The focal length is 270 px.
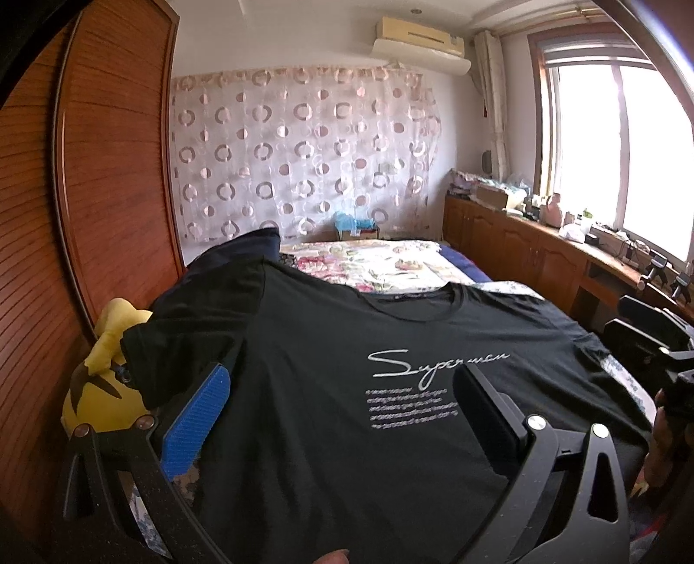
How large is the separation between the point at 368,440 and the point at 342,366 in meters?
0.10

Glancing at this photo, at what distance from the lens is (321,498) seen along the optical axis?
0.516 feet

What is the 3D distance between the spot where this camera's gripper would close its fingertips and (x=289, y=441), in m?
0.12

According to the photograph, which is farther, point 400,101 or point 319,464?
point 400,101

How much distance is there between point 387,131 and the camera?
176.3 cm

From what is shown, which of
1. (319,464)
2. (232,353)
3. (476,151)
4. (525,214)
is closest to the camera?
(319,464)

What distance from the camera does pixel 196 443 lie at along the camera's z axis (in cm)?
7.6

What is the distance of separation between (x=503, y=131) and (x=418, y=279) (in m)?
1.64

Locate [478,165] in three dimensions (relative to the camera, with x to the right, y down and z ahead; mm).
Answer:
(1226, -1133, 1971)

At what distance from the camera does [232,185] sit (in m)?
1.78

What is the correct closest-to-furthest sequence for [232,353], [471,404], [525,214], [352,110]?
[471,404] < [232,353] < [525,214] < [352,110]

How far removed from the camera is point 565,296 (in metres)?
1.07

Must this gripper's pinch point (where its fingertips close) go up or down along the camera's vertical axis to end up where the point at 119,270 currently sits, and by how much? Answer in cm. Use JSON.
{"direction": "up", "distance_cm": 10.7}

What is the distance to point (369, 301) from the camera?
42.7 centimetres

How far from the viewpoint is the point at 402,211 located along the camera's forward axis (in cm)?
206.6

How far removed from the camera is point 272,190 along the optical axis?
1.85 m

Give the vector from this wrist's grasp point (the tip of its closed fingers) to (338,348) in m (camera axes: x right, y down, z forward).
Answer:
(-0.002, 0.032, 0.192)

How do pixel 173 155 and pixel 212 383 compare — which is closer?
pixel 212 383

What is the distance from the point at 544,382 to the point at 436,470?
0.631 ft

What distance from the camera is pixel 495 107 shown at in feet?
4.82

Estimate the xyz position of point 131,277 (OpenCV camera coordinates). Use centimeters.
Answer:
(-70.9, -5.5, 71.4)

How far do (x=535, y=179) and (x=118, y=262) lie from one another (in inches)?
95.29

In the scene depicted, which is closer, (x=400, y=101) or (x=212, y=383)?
(x=212, y=383)

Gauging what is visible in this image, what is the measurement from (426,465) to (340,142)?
2.02m

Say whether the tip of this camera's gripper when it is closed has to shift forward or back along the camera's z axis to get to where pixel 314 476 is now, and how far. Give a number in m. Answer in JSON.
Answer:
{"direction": "forward", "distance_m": 0.047}

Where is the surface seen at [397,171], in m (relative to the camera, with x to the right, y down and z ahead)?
(0.448, -0.951, 1.918)

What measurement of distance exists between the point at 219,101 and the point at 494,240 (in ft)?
7.18
